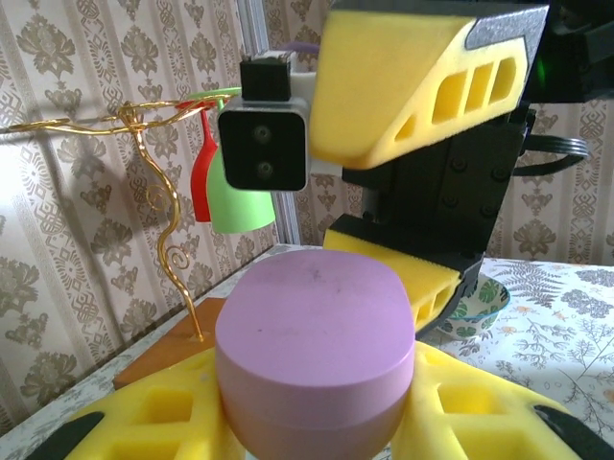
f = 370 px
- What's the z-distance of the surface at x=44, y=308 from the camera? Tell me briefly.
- It's roughly 48.4 centimetres from the lens.
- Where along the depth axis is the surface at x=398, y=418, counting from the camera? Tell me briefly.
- Depth: 6.8 centimetres.
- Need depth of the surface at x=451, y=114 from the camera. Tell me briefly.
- About 8.5 centimetres from the camera.
